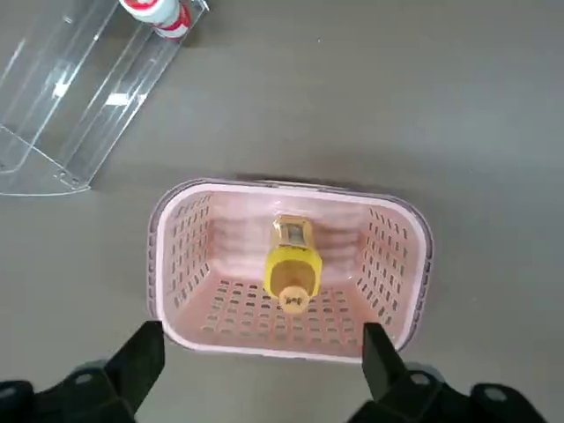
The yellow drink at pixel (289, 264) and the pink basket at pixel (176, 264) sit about 145 millimeters from each other.
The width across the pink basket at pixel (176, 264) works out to 201 millimeters.
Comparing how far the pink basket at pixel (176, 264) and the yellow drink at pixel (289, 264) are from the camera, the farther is the pink basket.
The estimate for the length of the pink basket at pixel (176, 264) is 301 millimeters.
